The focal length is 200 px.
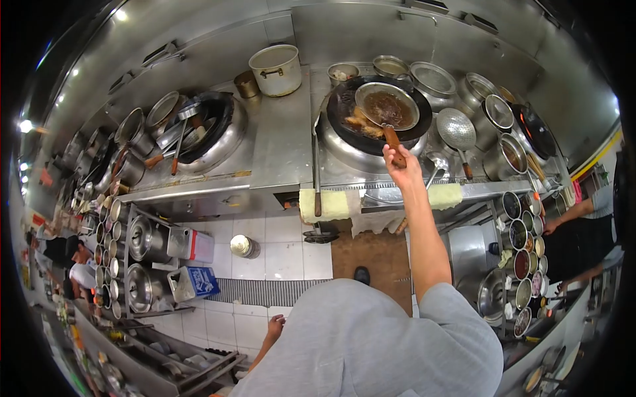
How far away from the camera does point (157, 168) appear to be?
1.100 metres

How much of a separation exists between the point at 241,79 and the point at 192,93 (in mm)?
359

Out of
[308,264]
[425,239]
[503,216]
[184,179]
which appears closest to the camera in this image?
[425,239]

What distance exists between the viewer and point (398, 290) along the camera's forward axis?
143.1 cm

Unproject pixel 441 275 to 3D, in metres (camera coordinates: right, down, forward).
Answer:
(0.267, 0.171, 0.369)

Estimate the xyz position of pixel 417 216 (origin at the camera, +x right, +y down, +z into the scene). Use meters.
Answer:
(0.222, 0.042, 0.433)

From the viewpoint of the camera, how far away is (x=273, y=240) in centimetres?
164.0

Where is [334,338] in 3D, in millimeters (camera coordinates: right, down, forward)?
(21, 216, 261)

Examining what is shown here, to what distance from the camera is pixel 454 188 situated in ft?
2.545

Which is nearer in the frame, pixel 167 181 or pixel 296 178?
pixel 296 178

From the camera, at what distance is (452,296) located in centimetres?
27.2

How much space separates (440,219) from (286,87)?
5.005 ft

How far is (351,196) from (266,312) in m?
1.268

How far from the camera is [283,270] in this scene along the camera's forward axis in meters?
1.570

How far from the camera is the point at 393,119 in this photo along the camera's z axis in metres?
0.810

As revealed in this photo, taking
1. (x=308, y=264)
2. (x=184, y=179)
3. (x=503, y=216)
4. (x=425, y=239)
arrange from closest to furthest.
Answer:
(x=425, y=239) < (x=503, y=216) < (x=184, y=179) < (x=308, y=264)

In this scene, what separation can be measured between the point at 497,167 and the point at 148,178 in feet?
7.236

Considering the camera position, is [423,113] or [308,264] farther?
[308,264]

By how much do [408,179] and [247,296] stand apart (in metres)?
1.606

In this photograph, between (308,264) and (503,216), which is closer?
(503,216)

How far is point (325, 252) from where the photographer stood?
1.559 metres

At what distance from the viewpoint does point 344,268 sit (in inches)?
58.48

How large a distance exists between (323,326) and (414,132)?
2.501ft
